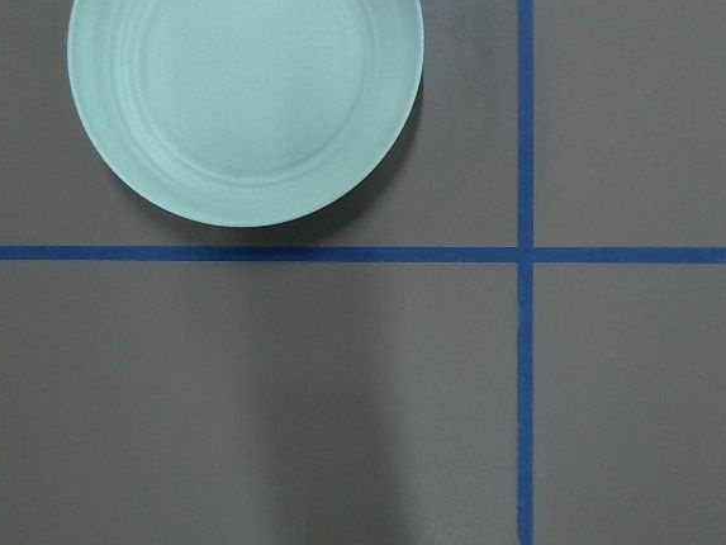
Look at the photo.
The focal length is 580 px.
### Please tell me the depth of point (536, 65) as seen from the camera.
0.378 metres

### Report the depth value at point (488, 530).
0.387 metres

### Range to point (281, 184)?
0.385 metres

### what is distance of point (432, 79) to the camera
0.385 metres

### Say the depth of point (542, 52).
0.378 metres

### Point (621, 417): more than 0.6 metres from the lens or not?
no

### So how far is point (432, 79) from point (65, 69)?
0.257 metres

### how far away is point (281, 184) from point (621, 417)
0.268 metres

